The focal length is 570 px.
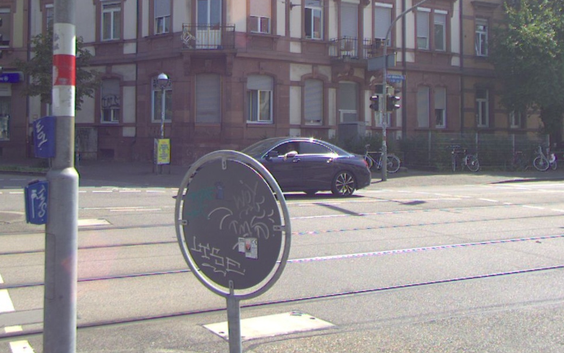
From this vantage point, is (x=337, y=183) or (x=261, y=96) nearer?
(x=337, y=183)

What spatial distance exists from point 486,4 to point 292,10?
12475mm

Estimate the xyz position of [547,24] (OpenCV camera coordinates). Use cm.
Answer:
(1187, -671, 2740)

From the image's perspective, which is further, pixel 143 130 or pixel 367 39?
pixel 367 39

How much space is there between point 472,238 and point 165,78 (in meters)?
17.7

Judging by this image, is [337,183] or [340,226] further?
[337,183]

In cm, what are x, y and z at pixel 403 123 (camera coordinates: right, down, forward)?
(587, -257, 2926)

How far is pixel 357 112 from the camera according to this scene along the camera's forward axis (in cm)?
2787

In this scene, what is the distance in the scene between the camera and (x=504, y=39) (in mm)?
27280

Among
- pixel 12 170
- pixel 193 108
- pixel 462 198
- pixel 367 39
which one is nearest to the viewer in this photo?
pixel 462 198

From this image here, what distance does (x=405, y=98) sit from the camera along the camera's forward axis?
95.8 ft

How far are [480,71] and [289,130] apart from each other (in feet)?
40.6

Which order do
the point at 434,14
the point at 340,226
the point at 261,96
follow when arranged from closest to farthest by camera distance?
the point at 340,226 < the point at 261,96 < the point at 434,14

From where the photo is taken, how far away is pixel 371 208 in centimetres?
1208

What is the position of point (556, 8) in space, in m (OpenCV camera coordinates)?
(13.24, -7.96, 29.55)

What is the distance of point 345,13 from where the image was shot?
2733 centimetres

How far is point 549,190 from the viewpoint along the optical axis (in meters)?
16.2

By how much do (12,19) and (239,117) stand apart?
43.3ft

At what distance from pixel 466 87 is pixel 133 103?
58.1 ft

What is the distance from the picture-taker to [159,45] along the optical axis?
78.9 feet

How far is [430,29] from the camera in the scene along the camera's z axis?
30513mm

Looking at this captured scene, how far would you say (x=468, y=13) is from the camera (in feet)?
104

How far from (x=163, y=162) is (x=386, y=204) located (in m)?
10.2
